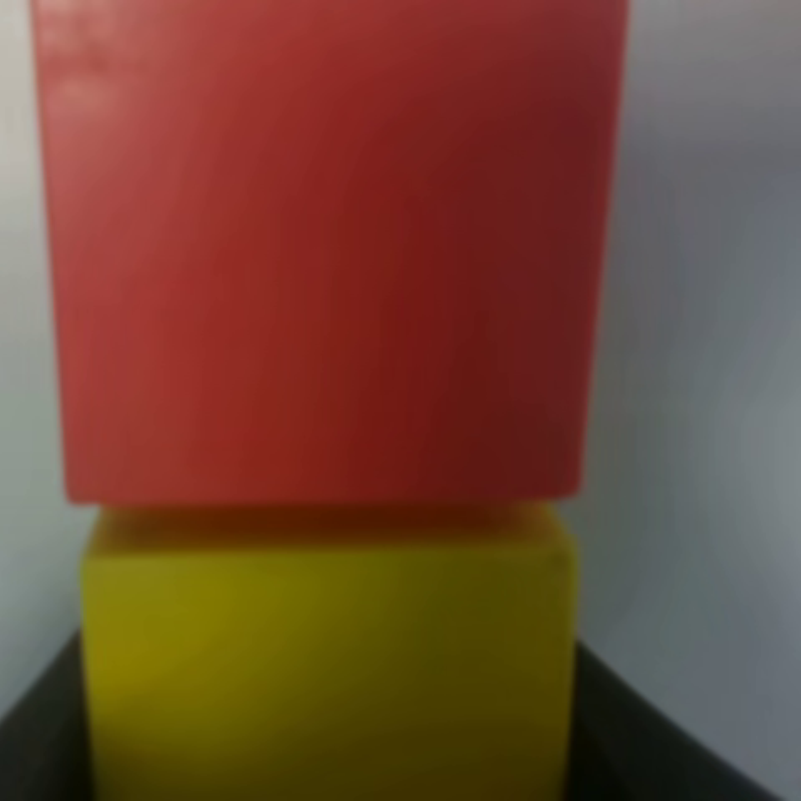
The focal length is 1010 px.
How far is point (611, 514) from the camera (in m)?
0.135
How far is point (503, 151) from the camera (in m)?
0.081
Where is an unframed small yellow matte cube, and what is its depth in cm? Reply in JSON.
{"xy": [279, 654], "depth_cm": 9.6}
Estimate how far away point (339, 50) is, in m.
0.079
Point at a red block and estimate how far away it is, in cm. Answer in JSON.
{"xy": [327, 209], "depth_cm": 8.2}
